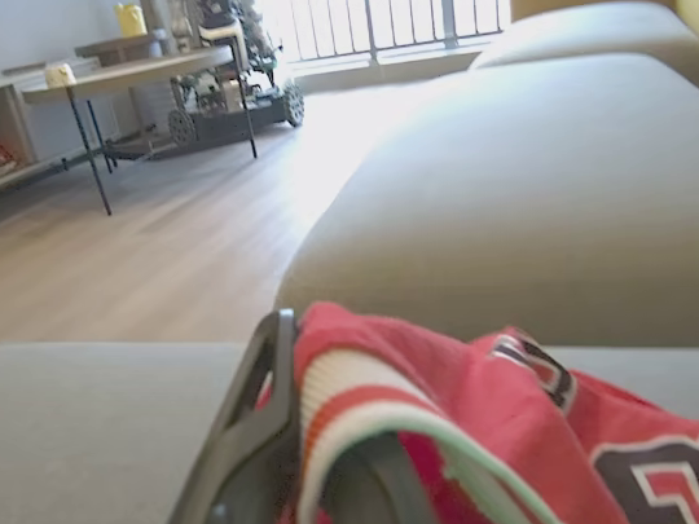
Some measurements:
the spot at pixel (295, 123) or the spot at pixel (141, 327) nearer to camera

the spot at pixel (141, 327)

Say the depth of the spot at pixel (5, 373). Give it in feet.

roughly 1.6ft

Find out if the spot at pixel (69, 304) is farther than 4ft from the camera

yes

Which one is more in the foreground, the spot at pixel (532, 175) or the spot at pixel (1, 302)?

the spot at pixel (532, 175)

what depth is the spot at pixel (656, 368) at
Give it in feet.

roughly 1.2ft

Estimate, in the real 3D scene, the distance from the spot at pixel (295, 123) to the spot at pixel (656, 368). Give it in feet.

roughly 9.8ft

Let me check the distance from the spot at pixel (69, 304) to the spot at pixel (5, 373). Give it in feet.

roughly 3.8ft

